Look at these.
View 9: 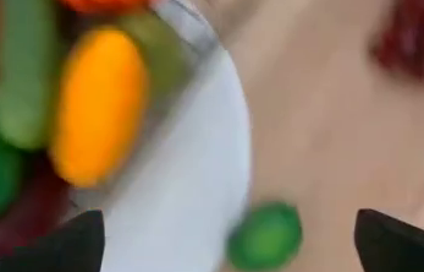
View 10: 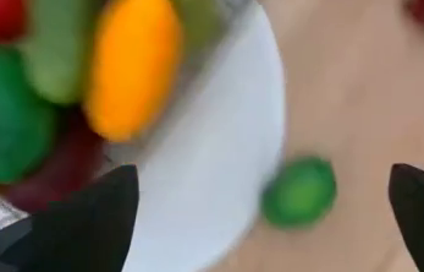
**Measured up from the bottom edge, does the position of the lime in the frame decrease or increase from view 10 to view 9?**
decrease

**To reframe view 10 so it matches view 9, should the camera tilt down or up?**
up

